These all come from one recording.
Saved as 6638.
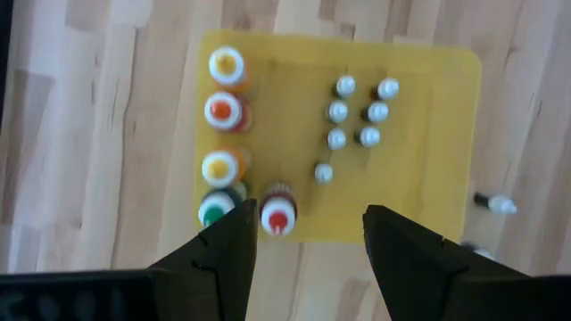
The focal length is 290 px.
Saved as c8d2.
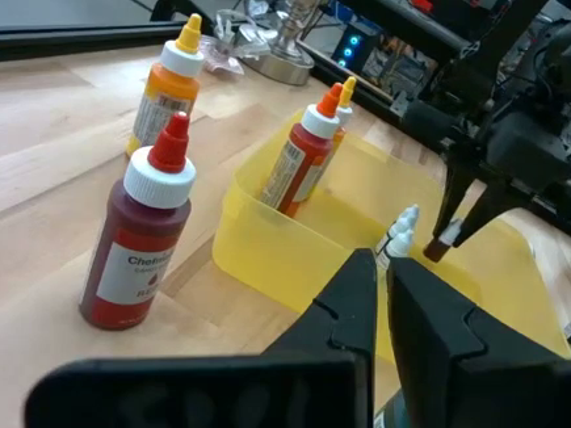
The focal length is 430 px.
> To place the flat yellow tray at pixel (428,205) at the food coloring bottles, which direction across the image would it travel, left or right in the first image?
left
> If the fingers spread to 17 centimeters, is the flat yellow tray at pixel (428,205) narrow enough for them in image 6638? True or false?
False
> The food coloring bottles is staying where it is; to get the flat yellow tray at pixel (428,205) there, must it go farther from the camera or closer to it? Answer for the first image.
closer
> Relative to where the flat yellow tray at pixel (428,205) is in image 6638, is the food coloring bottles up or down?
up
